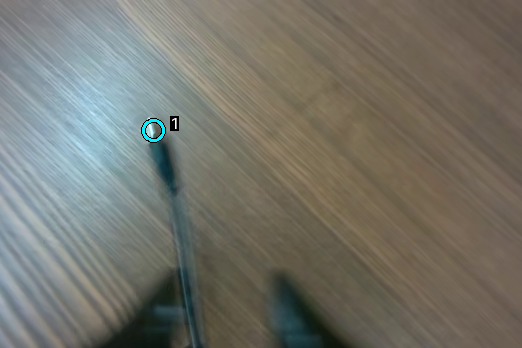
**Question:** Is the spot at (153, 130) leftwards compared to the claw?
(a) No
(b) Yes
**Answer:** b

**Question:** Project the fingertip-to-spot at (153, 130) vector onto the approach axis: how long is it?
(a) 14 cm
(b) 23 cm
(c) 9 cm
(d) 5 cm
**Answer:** a

